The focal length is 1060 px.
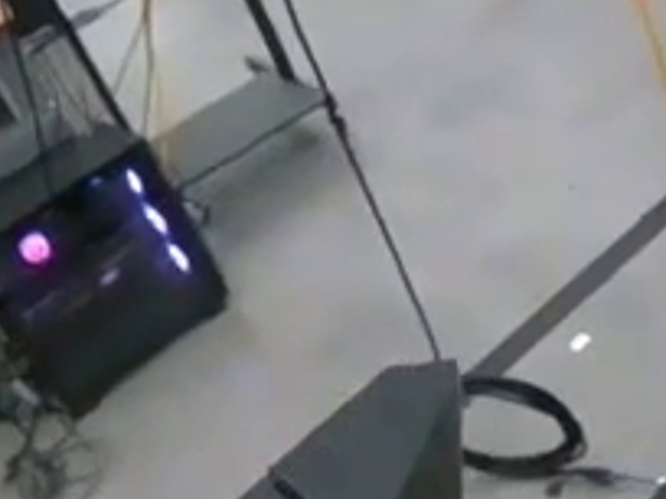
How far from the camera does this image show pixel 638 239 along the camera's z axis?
7.212ft

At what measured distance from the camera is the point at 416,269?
8.013 feet

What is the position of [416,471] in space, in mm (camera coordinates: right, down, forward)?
(6, 16, 77)

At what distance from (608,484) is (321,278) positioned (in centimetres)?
101.2

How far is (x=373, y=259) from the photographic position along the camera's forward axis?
254.2 centimetres

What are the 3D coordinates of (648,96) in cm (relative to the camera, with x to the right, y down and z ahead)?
(81.6, -39.6, 263.9)

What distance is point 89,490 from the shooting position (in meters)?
2.275

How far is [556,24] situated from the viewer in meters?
3.167

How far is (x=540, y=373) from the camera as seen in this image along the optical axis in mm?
2003

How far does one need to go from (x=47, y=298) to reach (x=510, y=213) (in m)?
1.054

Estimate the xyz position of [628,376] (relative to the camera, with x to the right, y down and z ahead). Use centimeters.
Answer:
(54.4, 23.3, 190.1)

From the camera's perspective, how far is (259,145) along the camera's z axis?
297.1cm

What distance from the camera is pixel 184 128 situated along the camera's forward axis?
3174 mm

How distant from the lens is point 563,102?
2774 millimetres
